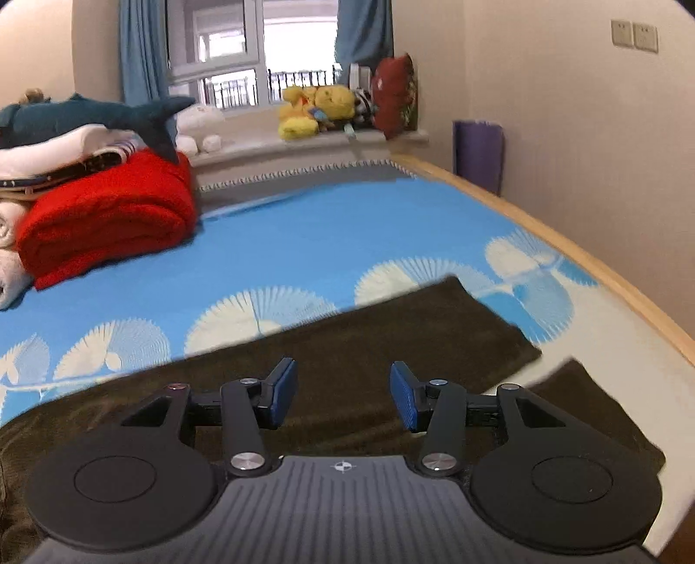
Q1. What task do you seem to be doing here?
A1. Spreading out or folding a dark garment

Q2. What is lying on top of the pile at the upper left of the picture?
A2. A blue-grey sea-animal soft toy

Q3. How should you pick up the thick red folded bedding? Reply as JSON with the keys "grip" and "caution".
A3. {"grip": "hold it from both sides, taking in all the folded layers", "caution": "lift slowly so it doesn't unfold or topple the things beside it"}

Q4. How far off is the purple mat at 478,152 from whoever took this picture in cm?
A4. 109.0

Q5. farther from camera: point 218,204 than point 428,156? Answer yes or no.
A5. no

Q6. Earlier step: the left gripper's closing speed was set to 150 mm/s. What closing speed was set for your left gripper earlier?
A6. My left gripper's closing speed was set to 150 mm/s.

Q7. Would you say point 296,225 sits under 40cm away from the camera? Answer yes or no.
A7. no

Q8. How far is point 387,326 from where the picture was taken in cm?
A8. 50.7

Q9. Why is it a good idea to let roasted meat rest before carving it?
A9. Resting lets the juices settle, so less of them run out when the meat is cut.

